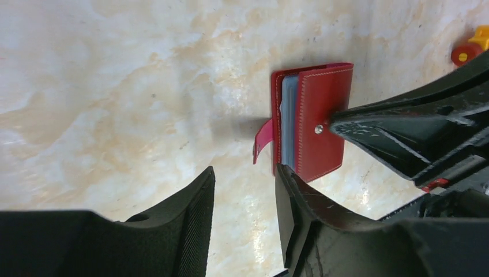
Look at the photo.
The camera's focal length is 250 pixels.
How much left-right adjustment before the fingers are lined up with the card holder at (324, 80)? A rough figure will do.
0.06 metres right
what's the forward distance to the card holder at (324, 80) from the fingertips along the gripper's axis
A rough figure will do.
0.09 metres
